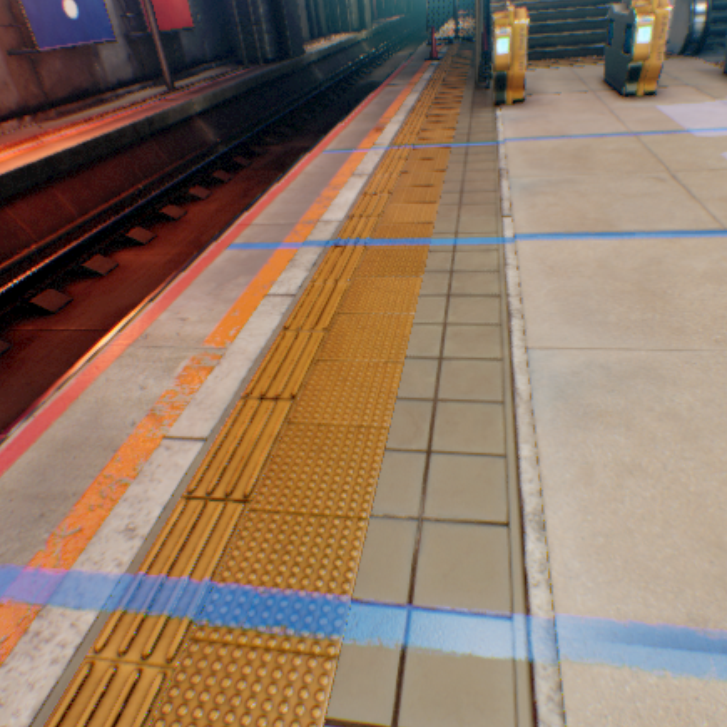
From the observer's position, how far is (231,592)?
1976 mm

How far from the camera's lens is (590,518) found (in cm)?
199

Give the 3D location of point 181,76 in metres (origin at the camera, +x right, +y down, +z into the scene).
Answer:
(-5.70, -9.07, 16.15)

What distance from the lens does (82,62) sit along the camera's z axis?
41.0 ft

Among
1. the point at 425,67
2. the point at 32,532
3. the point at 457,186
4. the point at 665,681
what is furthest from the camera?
the point at 425,67

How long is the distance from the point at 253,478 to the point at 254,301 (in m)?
1.66

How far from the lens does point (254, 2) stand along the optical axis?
54.8 feet

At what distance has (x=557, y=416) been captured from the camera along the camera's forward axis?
7.92ft

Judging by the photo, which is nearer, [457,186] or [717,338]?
[717,338]

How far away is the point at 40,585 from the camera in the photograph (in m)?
2.12

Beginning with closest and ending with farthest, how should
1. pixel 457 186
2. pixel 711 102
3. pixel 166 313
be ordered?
pixel 166 313 < pixel 457 186 < pixel 711 102

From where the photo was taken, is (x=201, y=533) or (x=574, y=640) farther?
(x=201, y=533)

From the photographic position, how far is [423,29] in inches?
1672

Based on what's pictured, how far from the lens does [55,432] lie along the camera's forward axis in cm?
283

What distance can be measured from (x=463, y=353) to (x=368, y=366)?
0.53m

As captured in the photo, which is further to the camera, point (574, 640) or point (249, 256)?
point (249, 256)

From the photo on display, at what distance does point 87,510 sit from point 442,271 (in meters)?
2.52

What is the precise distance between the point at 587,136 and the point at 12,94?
1132 centimetres

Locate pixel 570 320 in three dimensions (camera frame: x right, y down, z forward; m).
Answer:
(1.20, -0.26, 3.02)

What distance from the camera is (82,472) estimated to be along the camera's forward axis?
8.44 ft

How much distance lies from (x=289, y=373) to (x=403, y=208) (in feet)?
8.37

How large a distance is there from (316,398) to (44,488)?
1.25 meters

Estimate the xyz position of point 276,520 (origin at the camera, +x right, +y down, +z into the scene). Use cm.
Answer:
(-33, 59, 219)
